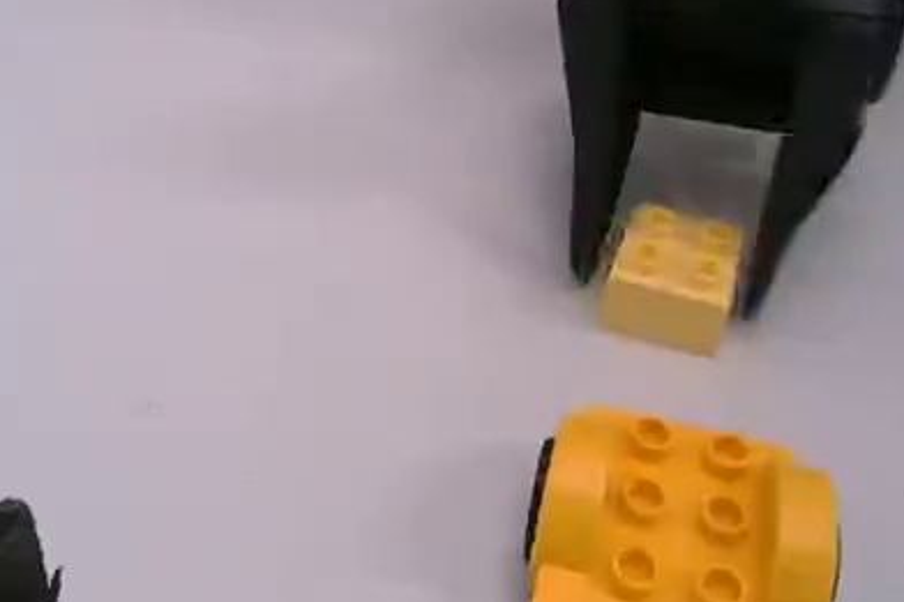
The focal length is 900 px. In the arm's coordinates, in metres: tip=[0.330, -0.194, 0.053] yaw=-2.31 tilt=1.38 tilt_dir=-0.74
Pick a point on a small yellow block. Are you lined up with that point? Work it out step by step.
Small yellow block: pixel (669, 282)
Going straight down, the gripper lands: below the picture
Offset right in the picture ≈ 0.047 m
Offset up in the picture ≈ 0.123 m
Picture right, in the arm's axes = (cos(yaw), sin(yaw)) = (cos(-2.31), sin(-2.31)) = (-0.674, -0.739)
Picture up, in the arm's axes = (-sin(yaw), cos(yaw)) = (0.739, -0.674)
Move = offset right · picture right + offset up · picture up = 0.047 · (-0.674, -0.739) + 0.123 · (0.739, -0.674) = (0.059, -0.118) m
Target = tip + move = (0.330, -0.194) + (0.059, -0.118) = (0.389, -0.312) m
Distance to move = √(0.059² + (-0.118)²) = 0.132 m
Lined up (within 0.02 m)? 0.132 ≥ 0.02, so no
